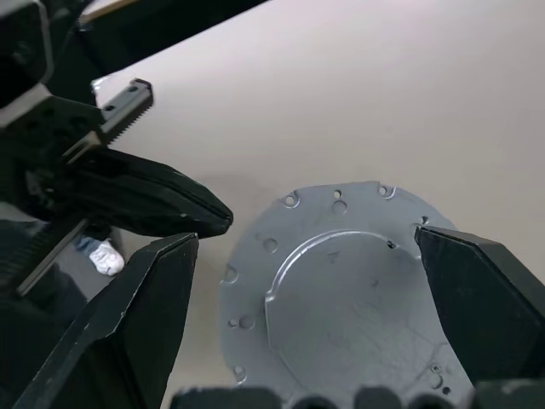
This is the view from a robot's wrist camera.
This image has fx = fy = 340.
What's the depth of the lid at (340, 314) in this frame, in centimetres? The depth is 9.8 cm.
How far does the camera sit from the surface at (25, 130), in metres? Roughly 0.128 m from the viewpoint.
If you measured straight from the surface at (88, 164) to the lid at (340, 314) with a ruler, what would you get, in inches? About 4.8 in.
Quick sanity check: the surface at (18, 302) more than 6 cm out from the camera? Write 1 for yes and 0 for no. 1
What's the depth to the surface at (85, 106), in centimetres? I'd estimate 14.1 cm.
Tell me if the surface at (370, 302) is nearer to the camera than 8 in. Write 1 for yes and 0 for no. 1
